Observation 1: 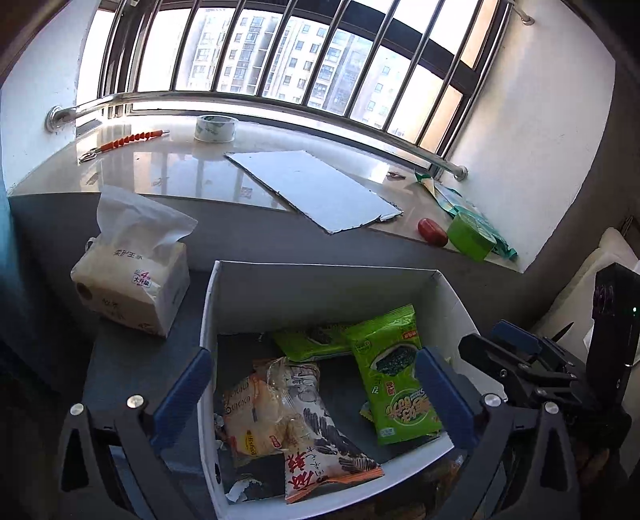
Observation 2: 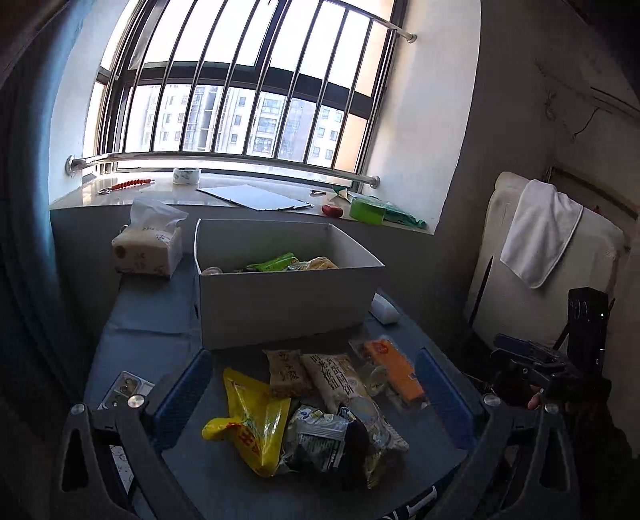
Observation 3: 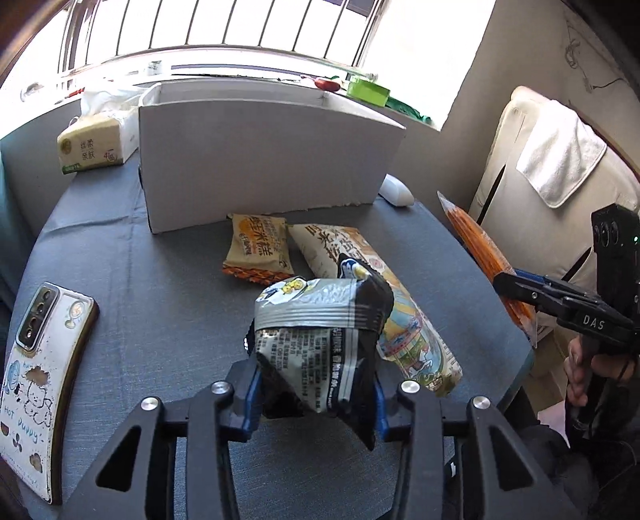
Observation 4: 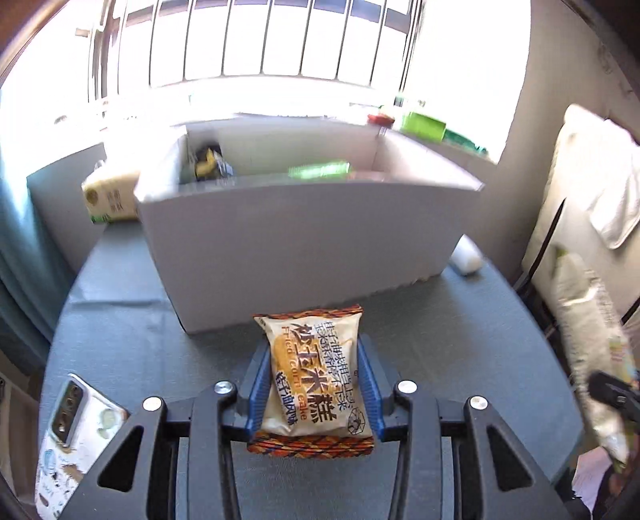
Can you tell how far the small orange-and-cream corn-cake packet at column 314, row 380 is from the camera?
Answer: about 10.0 centimeters
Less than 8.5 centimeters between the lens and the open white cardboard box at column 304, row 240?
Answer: no
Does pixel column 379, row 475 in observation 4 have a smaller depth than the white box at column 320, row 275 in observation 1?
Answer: yes
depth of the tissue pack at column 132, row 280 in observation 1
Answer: about 19.8 centimeters
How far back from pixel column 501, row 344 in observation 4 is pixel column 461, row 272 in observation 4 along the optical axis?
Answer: about 7.3 centimeters
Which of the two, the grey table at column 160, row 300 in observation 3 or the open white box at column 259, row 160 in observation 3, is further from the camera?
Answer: the open white box
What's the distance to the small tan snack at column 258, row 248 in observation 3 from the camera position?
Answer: about 18.9 centimeters
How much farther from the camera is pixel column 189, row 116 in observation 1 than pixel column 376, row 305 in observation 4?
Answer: 33.3 centimeters
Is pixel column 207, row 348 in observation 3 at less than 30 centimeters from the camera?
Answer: yes
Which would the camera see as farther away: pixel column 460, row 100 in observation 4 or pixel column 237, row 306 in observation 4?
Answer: pixel column 460, row 100 in observation 4
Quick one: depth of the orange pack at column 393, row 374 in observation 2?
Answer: about 32.4 centimeters
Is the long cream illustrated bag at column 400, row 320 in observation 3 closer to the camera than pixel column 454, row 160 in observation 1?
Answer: yes
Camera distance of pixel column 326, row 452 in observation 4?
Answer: about 9.0 centimeters
